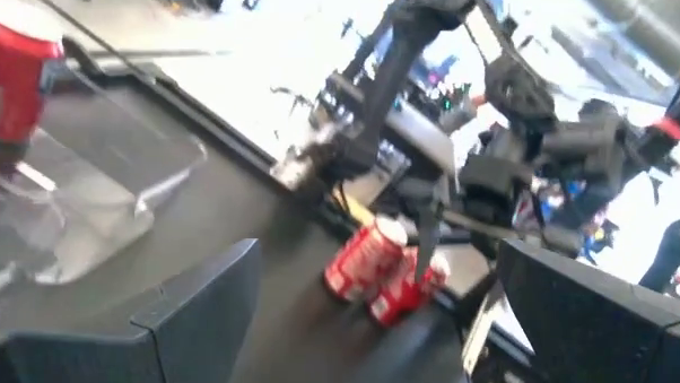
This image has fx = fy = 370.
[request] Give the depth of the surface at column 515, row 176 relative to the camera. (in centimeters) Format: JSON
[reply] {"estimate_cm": 33.1}
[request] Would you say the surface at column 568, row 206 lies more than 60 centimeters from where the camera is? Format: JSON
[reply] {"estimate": false}
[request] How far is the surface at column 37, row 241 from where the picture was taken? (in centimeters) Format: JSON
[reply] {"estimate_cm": 25.6}
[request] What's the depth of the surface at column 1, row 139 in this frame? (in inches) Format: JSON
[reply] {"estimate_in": 14.0}
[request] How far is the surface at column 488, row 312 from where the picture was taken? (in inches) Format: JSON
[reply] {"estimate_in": 23.3}
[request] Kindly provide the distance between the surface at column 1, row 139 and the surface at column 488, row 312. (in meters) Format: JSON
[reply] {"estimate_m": 0.664}
